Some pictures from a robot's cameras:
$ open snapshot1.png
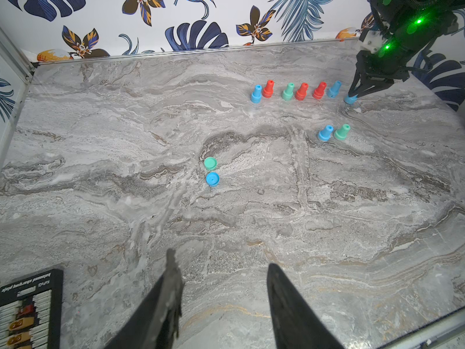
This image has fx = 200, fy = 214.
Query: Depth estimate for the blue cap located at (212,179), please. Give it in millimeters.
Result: 381 millimeters
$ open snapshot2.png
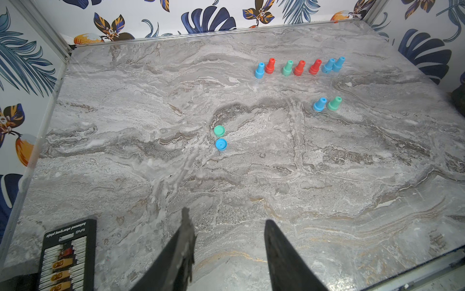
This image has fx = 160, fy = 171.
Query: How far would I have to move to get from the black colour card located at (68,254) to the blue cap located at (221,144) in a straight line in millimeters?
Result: 304 millimeters
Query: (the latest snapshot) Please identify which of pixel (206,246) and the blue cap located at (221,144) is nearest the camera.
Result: pixel (206,246)
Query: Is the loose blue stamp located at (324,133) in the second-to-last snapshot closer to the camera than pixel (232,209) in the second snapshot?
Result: no
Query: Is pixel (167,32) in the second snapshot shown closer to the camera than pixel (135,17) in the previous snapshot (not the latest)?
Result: no
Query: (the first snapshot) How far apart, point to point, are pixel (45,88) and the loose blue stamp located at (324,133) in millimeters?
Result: 679 millimeters
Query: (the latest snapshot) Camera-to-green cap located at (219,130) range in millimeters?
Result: 391 millimeters
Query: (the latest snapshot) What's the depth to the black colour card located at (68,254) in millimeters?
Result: 252 millimeters
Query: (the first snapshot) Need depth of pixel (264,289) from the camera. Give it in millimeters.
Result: 309 millimeters
